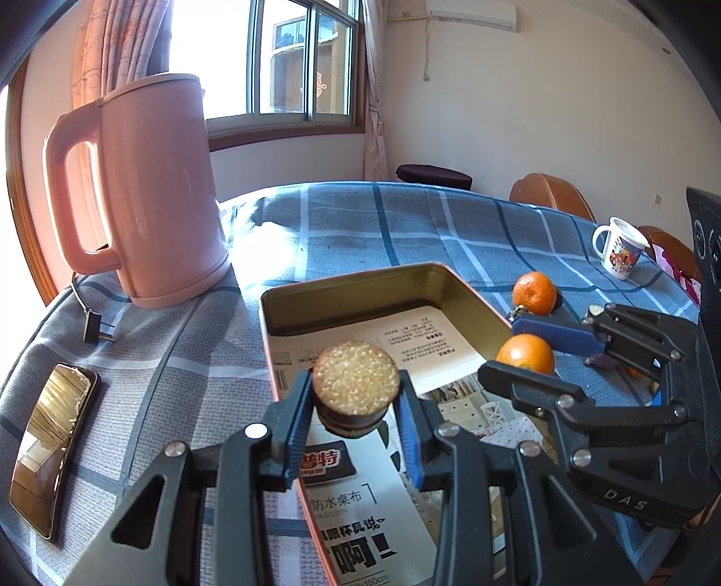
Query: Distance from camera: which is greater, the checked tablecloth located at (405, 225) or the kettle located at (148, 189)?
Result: The checked tablecloth.
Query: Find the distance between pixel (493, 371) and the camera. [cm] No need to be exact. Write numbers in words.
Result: Eleven centimetres.
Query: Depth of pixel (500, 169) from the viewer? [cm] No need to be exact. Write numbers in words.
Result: One hundred ninety-three centimetres.
